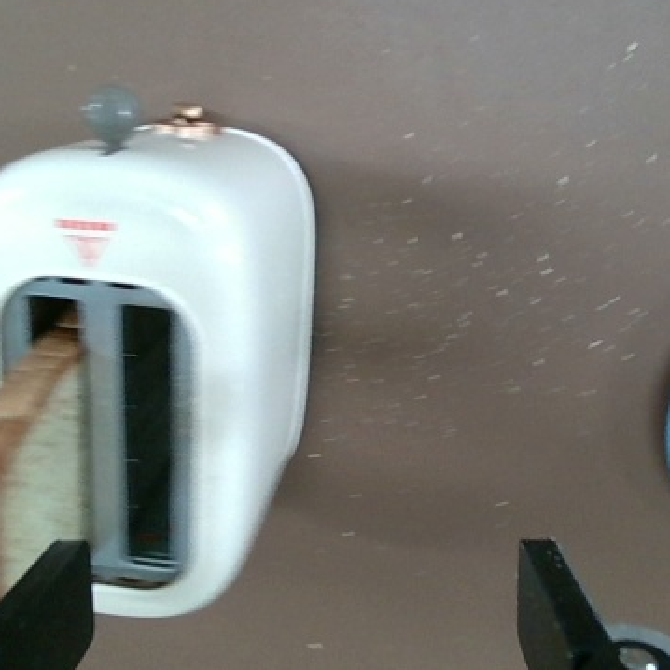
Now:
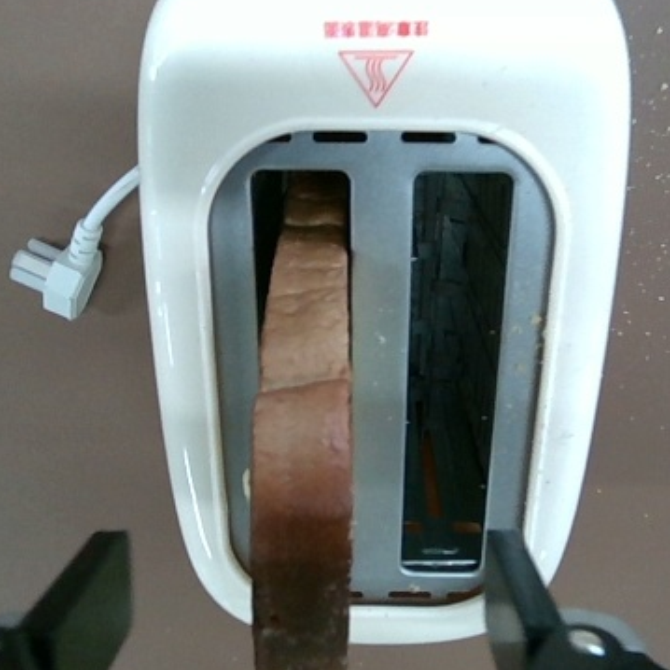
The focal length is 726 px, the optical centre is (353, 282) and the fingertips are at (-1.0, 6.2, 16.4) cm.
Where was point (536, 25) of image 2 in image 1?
[175, 229]
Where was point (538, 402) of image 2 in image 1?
[194, 453]
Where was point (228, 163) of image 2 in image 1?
[9, 292]
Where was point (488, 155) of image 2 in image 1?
[157, 298]
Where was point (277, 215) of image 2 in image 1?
[49, 321]
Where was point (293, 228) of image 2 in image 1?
[60, 329]
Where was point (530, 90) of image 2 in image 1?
[174, 264]
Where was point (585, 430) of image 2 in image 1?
[238, 477]
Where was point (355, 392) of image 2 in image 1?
[87, 437]
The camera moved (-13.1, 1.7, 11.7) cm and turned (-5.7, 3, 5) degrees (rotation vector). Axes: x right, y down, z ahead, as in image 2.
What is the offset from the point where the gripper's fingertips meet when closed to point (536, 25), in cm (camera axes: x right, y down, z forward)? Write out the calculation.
Match in image 1: (175, 229)
Lens distortion: small
With the camera's turn undone = (175, 229) rotated by (5.7, -3, -5) degrees = (125, 172)
Parallax in x = 125 − 536 = -411 px
Pixels from centre = 125 − 353 = -228 px
Depth = (focal length × move right − pixels from centre × move ahead) ÷ parallax = (726 × (-13.1) − (-228) × 11.7) ÷ (-411) = (-9510.6 − (-2667.6)) ÷ (-411) = -6843 ÷ (-411) = 16.6 cm
Right of the camera = (x − centre x) × depth ÷ focal length = (536 − 353) × 16.6 ÷ 726 = 4.2 cm
Down from the camera = (y − centre y) × depth ÷ focal length = (25 − 282) × 16.6 ÷ 726 = -5.9 cm
Offset = (right, down, depth) − fingertips = (4.2, -5.9, 16.6) − (-1.0, 6.2, 16.4) = (5.2, -12.1, 0.2) cm
Would closing now pinch that exact spot? no
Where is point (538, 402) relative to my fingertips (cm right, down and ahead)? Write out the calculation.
Match in image 1: (194, 453)
Lens distortion: small
With the camera's turn undone = (194, 453) rotated by (5.7, -3, -5) degrees = (170, 395)
Parallax in x = 170 − 538 = -368 px
Pixels from centre = 170 − 353 = -183 px
Depth = (focal length × move right − pixels from centre × move ahead) ÷ parallax = (726 × (-13.1) − (-183) × 11.7) ÷ (-368) = (-9510.6 − (-2141.1)) ÷ (-368) = -7369.5 ÷ (-368) = 20.0 cm
Right of the camera = (x − centre x) × depth ÷ focal length = (538 − 353) × 20.0 ÷ 726 = 5.1 cm
Down from the camera = (y − centre y) × depth ÷ focal length = (402 − 282) × 20.0 ÷ 726 = 3.3 cm
Offset = (right, down, depth) − fingertips = (5.1, 3.3, 20.0) − (-1.0, 6.2, 16.4) = (6.1, -2.9, 3.6) cm
Would closing now pinch that exact spot? no
